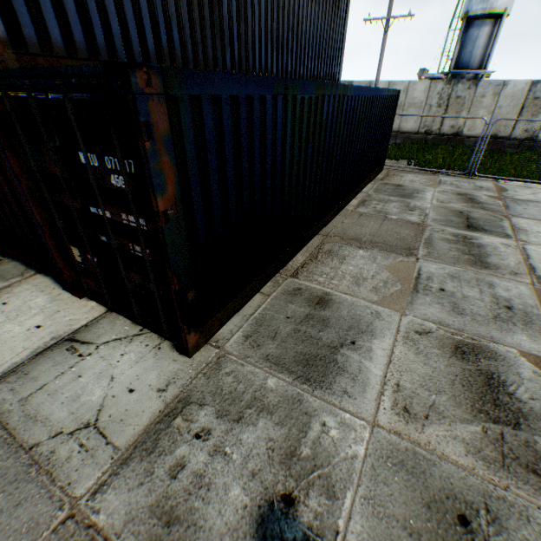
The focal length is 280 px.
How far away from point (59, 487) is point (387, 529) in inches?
107

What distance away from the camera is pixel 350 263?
552cm

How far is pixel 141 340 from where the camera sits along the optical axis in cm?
377

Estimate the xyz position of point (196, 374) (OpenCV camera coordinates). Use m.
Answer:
(-0.89, 1.25, 3.31)

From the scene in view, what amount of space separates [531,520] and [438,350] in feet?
5.70

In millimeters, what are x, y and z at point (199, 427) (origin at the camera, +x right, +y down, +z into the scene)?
(-711, 1586, 2789)

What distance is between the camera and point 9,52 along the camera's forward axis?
3152 mm

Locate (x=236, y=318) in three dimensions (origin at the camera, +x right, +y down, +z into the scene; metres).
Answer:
(-0.51, 0.72, 4.15)

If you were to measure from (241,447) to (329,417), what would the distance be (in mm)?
936

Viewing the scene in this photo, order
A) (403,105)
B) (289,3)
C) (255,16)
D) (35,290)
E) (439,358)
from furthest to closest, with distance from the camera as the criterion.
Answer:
(403,105) → (289,3) → (255,16) → (35,290) → (439,358)

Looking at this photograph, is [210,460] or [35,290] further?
[35,290]

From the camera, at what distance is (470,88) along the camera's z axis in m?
16.2

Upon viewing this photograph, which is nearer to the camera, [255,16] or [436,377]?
[436,377]

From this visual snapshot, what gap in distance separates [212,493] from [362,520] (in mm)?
1228

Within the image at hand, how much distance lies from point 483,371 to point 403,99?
20.0 meters

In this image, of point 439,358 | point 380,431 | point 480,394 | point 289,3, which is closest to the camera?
point 380,431

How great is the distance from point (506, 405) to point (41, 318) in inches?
241

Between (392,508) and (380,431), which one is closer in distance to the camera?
(392,508)

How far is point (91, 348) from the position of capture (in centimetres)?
363

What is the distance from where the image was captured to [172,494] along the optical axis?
7.63 ft

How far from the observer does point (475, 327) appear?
13.3 ft

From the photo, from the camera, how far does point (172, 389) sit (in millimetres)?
3145

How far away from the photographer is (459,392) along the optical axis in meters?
3.15
